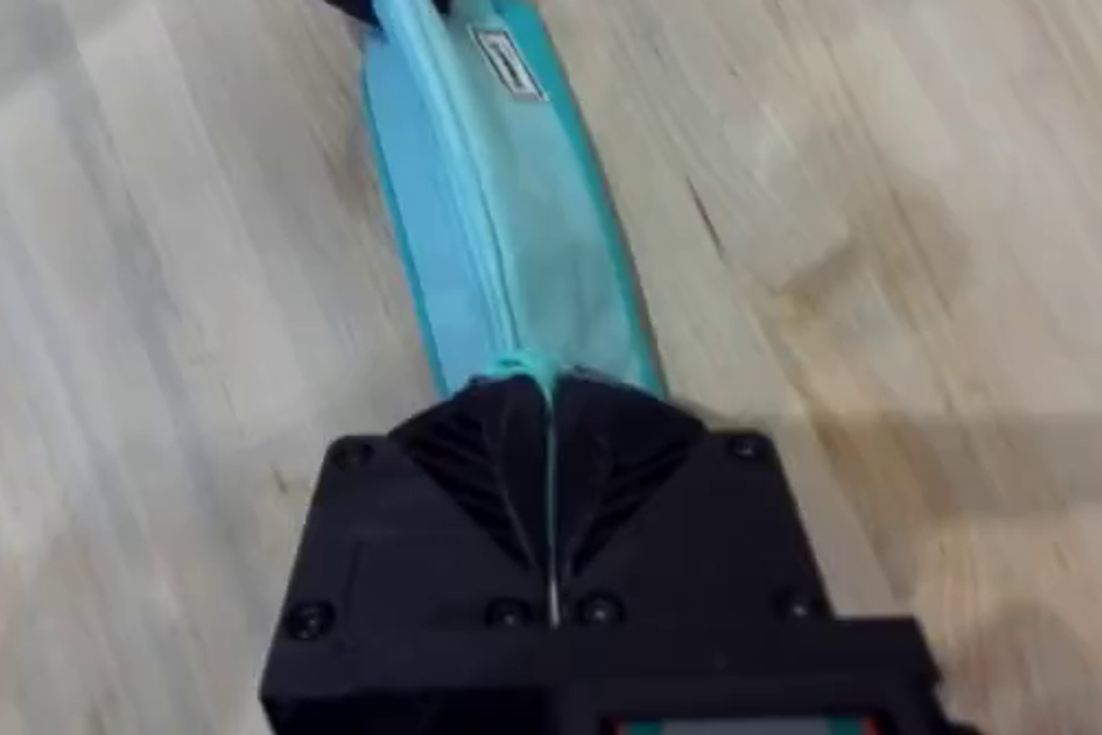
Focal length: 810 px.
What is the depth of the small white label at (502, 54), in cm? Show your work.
Real size ≈ 3.1 cm
Opposite edges: (487, 29), (529, 99)
Size in the image = √((529 - 487)² + (99 - 29)²) = 82 px
Distance = focal length × real size / size in the image = 810 × 3.1 / 82 = 30.6 cm
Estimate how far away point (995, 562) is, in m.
0.285
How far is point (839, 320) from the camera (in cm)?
30.2
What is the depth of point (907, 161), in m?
0.300
